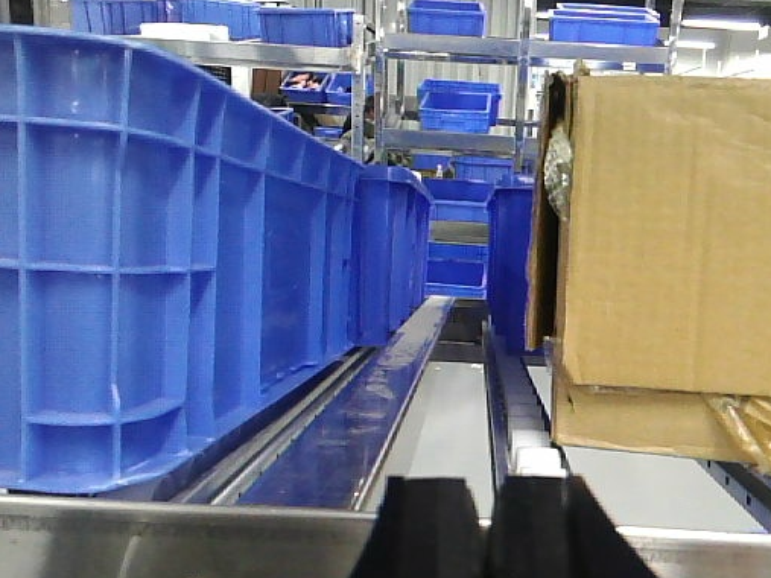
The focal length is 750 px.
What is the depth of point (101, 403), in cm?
27.4
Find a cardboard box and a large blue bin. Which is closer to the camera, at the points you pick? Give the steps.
Cardboard box: pixel (762, 244), depth ≈ 36.7 cm
Large blue bin: pixel (394, 200), depth ≈ 69.6 cm
Comparison: 36.7 < 69.6
Closer: cardboard box
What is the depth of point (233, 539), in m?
0.202
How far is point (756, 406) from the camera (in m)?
0.376
